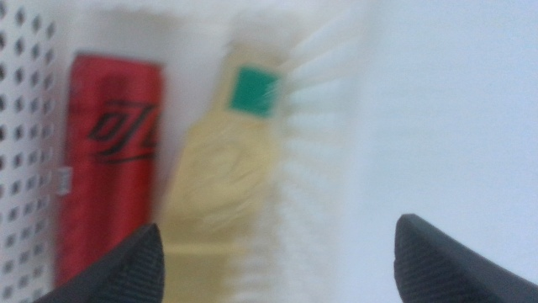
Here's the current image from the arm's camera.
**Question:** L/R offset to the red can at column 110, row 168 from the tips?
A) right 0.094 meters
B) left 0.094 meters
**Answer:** B

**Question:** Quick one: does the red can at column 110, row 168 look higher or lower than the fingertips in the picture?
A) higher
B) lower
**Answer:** A

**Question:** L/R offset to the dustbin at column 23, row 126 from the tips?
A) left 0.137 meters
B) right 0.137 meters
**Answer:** A

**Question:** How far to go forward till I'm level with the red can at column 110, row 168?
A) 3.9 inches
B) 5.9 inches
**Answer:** A

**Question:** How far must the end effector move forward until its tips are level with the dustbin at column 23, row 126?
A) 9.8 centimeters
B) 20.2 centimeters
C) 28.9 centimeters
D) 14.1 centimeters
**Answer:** A

